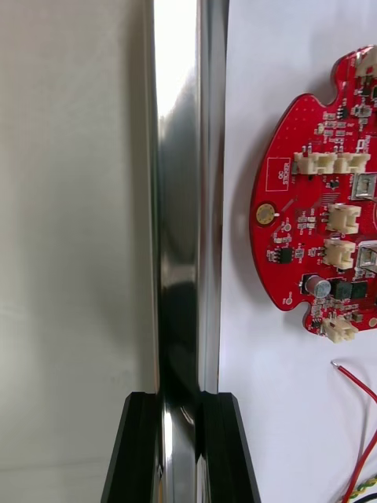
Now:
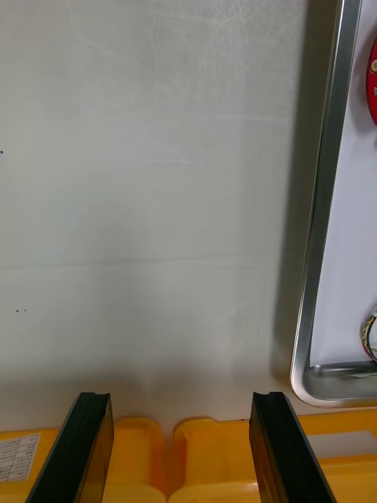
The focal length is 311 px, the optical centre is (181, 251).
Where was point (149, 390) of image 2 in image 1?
out of view
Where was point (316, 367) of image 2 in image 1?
out of view
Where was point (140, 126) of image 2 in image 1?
out of view
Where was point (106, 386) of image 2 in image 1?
out of view
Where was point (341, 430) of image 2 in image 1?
out of view
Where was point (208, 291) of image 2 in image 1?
out of view
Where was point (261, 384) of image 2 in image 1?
out of view
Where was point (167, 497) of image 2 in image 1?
out of view
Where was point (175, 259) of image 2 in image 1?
[13, 473]
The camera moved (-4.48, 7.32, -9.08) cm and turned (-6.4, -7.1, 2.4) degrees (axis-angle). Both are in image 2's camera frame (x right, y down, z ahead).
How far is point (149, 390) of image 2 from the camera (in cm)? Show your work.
Match in image 1: out of view, so can't triangulate
Depth by eye: about 28.4 cm
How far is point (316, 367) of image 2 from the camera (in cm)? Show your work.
Match in image 1: out of view, so can't triangulate
Depth by eye: about 28.2 cm
